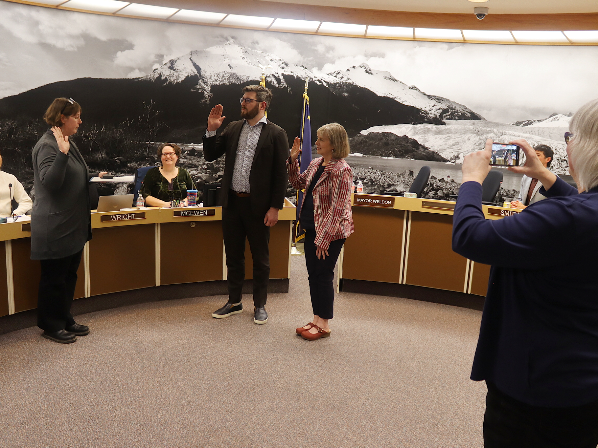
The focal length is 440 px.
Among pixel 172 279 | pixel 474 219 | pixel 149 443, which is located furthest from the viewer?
pixel 172 279

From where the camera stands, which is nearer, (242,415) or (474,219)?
(474,219)

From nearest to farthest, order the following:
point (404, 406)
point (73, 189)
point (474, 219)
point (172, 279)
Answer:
point (474, 219) < point (404, 406) < point (73, 189) < point (172, 279)

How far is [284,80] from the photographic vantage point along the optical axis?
246 inches

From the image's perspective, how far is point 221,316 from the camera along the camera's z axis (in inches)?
138

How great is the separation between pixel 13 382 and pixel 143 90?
412 cm

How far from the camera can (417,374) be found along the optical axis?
2.76 m

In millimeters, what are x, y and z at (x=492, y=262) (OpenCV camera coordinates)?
(440, 88, 1002)

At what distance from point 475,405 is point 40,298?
281 cm

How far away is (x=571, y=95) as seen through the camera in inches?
232

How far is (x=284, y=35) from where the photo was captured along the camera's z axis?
20.0 ft

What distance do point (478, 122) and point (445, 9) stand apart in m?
1.72

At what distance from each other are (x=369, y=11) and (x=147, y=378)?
504cm

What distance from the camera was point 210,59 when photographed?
5.93 metres

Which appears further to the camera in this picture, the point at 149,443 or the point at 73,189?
the point at 73,189

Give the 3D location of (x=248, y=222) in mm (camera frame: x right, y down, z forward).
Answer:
(-376, -15, 3327)

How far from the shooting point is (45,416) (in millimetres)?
2191

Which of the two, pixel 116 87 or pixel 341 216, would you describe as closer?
pixel 341 216

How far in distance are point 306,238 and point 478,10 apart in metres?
3.79

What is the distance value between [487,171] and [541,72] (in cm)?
588

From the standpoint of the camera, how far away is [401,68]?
20.7ft

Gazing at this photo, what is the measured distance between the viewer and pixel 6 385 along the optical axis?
8.09ft

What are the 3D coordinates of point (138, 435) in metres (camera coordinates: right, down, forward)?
(-0.75, 0.99, 2.07)
